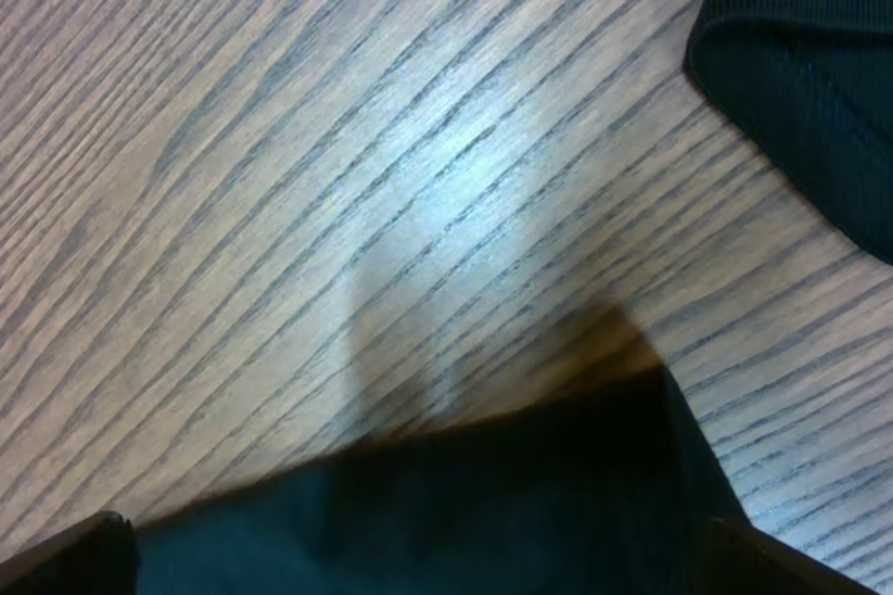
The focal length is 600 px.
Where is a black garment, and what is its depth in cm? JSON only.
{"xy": [484, 540], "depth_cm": 17.2}
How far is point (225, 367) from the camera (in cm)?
18.3
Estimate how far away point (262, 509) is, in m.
0.188
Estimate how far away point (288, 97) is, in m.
0.163
